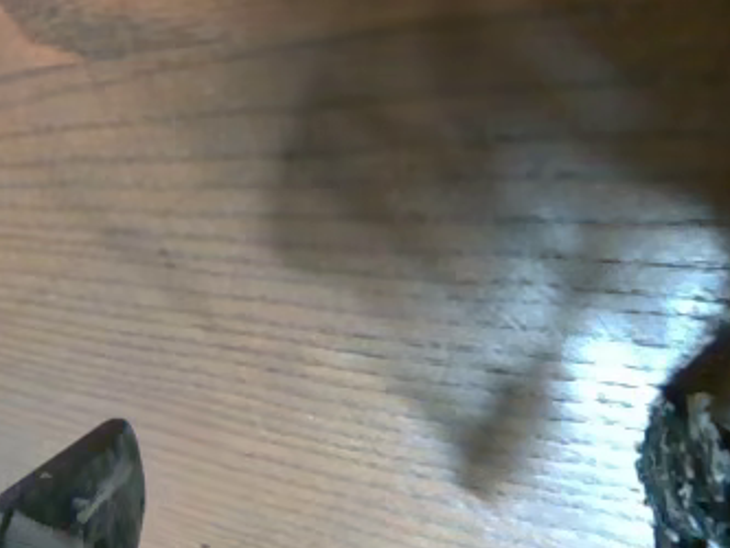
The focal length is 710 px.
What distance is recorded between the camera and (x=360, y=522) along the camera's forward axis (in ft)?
0.47

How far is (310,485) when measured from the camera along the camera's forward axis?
14.4cm

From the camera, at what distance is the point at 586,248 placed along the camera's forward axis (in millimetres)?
88

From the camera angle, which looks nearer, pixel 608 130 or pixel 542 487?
pixel 608 130

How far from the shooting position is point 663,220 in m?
0.08

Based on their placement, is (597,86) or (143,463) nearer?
(597,86)

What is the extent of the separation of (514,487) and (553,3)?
0.08 m

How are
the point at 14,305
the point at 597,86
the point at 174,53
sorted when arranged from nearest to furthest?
the point at 597,86
the point at 174,53
the point at 14,305

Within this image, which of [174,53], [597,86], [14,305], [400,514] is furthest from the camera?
[14,305]

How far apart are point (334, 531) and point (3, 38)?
0.11 meters

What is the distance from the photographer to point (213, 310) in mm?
130

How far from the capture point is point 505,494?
118 mm

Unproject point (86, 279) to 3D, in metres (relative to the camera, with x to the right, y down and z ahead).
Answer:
(-0.056, 0.001, 0.145)

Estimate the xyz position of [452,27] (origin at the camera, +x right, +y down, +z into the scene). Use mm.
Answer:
(10, -29, 81)

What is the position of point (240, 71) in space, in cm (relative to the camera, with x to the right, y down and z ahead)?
(-1.8, -2.9, 9.9)

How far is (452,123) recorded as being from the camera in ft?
0.29

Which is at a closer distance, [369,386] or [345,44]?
[345,44]

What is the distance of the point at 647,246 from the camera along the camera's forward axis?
8.4 cm

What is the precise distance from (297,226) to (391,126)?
0.083 ft

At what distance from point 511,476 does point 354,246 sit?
4.5 centimetres

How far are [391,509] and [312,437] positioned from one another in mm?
20

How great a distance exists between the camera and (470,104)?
8.5 centimetres

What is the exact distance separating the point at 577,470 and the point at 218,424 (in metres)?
0.07
